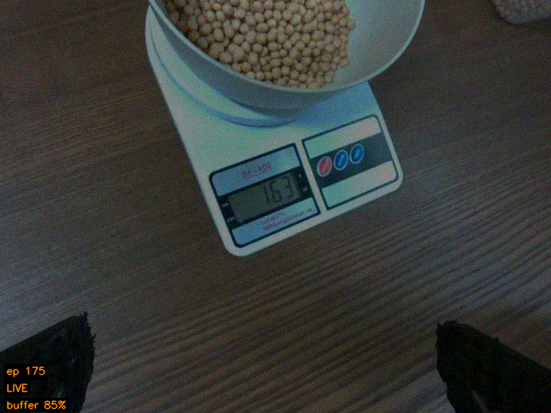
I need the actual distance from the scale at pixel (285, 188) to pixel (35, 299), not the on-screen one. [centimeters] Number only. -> 18
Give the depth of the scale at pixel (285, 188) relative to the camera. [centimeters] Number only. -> 27
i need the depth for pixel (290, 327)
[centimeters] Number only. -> 27
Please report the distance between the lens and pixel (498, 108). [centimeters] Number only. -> 35
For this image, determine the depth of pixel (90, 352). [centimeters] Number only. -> 10
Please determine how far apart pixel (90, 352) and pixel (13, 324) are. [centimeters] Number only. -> 18
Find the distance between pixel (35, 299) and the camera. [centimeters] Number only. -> 24
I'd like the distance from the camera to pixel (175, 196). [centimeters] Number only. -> 27
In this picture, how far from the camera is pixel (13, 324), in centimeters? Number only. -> 23
